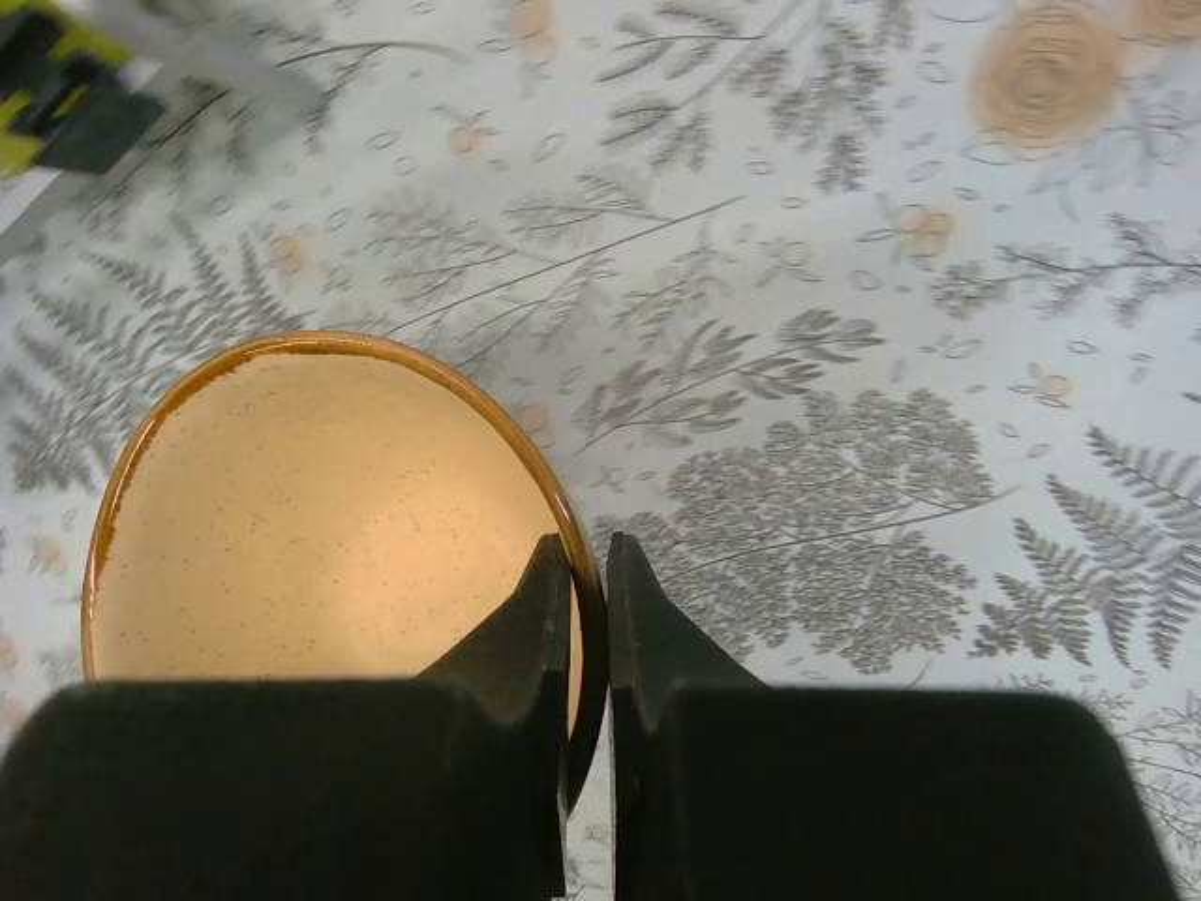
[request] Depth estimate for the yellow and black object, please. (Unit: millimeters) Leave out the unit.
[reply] 182
